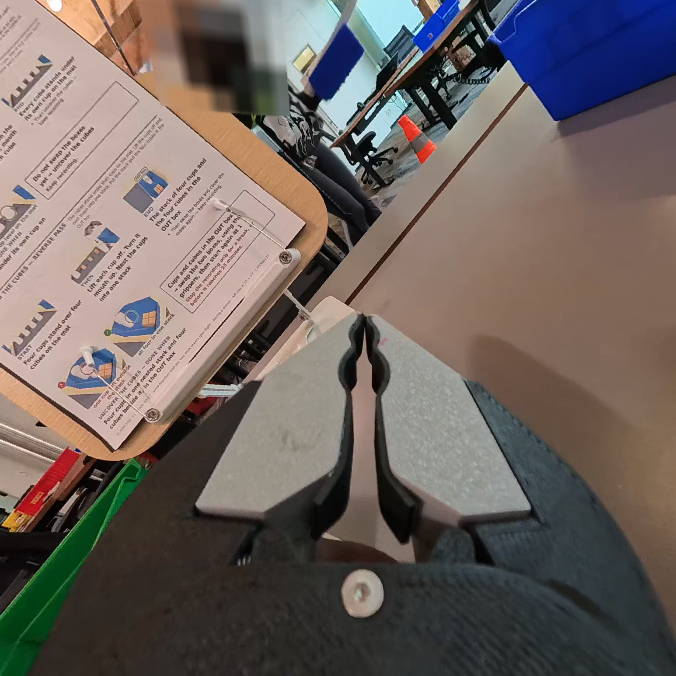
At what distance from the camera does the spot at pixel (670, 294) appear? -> About 153 millimetres.
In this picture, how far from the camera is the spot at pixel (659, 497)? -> About 113 millimetres from the camera.
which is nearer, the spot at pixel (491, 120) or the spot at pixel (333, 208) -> The closer one is the spot at pixel (491, 120).
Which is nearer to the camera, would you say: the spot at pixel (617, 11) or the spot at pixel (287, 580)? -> The spot at pixel (287, 580) is closer to the camera.
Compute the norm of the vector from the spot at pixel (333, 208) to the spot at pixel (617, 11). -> My estimate is 2051 millimetres.
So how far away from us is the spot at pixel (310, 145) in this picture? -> 1927 millimetres, roughly.
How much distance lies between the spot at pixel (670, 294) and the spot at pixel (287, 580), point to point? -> approx 201 millimetres
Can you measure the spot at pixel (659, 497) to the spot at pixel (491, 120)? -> Roughly 545 millimetres in a straight line.
